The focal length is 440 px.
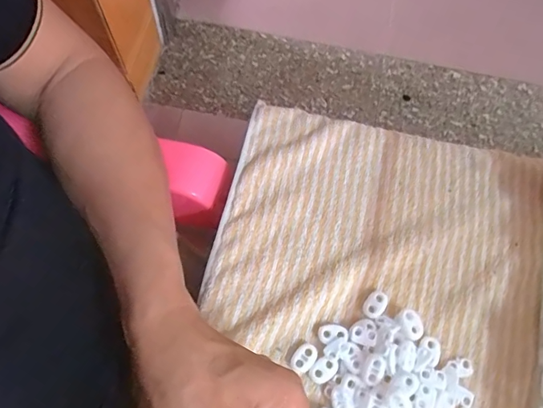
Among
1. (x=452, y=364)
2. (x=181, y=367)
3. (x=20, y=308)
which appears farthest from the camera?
(x=452, y=364)

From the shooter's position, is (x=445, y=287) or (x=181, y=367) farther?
(x=445, y=287)

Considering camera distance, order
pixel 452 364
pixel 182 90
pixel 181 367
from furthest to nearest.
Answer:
pixel 182 90 > pixel 452 364 > pixel 181 367

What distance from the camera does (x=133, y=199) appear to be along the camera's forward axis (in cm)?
29.1

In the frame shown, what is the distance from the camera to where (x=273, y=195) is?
368 mm

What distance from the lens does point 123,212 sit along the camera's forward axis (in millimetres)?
285

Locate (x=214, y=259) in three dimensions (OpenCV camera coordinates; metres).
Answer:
(-0.045, 0.044, 0.349)

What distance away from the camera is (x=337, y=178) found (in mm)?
379

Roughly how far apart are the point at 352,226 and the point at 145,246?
6.70 inches

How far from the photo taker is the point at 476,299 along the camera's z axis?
1.129 ft

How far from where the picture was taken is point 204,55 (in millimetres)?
1010

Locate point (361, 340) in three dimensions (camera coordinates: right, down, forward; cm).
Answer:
(6.6, 10.0, 32.3)

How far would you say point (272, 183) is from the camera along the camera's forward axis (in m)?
0.373

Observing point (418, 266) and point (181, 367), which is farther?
point (418, 266)

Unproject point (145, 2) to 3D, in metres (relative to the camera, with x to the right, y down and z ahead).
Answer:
(-0.247, -0.395, 0.865)

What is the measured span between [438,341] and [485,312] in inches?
1.75

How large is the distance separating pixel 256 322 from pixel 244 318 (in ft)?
0.039

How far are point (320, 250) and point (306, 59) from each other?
2.552 feet

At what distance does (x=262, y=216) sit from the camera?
36.1 cm

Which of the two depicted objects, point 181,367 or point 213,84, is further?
point 213,84

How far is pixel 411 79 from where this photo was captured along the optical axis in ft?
3.368

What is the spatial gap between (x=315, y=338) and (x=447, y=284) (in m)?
0.113

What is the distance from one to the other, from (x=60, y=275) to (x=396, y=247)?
24.9 cm
